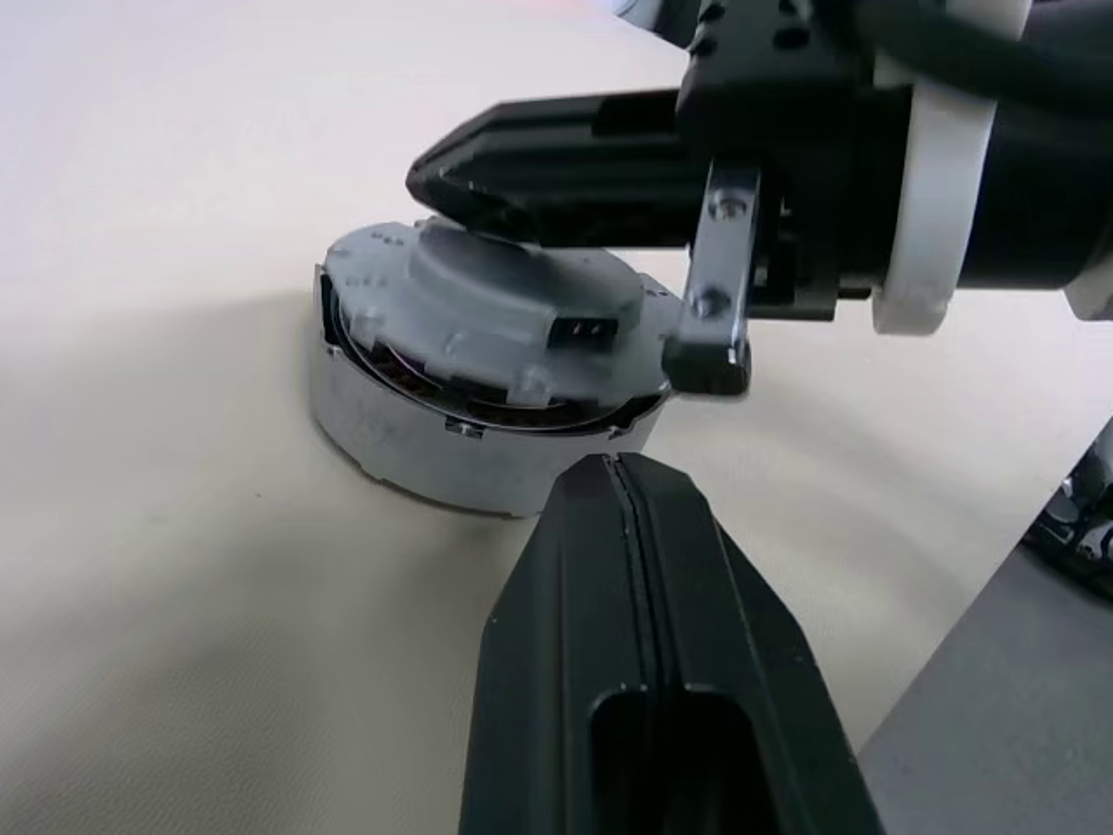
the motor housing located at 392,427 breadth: 8 cm
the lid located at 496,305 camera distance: 15 cm
